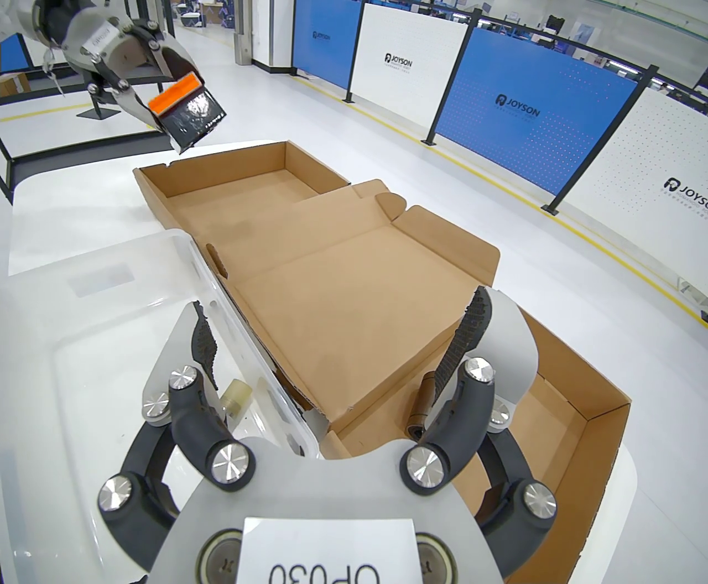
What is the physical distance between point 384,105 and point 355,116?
404 millimetres

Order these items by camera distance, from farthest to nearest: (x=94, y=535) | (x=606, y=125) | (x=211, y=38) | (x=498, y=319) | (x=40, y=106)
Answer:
1. (x=211, y=38)
2. (x=40, y=106)
3. (x=606, y=125)
4. (x=94, y=535)
5. (x=498, y=319)

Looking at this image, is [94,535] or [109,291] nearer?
[94,535]

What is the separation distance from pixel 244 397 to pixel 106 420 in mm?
135

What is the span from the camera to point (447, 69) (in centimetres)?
251.5

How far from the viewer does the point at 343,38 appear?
3.191 m

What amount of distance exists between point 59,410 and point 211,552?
342mm

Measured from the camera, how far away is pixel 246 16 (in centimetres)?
373.6

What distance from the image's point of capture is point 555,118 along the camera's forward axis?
2.048 metres

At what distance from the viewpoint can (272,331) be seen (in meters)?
0.301

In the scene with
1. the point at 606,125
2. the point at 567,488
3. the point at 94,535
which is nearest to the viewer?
the point at 94,535

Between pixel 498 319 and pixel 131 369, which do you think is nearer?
pixel 498 319

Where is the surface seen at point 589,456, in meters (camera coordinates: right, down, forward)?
(0.301, 0.194, 0.285)

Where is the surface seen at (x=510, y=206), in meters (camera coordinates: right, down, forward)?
(1.552, -0.733, 2.251)

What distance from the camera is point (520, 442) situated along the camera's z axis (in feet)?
1.022

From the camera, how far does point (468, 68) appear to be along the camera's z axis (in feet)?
7.825

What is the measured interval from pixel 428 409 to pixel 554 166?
2.938 m

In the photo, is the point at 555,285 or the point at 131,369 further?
the point at 555,285

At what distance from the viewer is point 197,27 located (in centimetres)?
452.8

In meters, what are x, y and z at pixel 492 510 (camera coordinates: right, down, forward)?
(0.043, 0.059, 0.068)

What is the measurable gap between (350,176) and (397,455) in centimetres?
235.7

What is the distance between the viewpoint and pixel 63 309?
29.9 cm

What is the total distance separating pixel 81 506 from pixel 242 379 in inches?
6.55
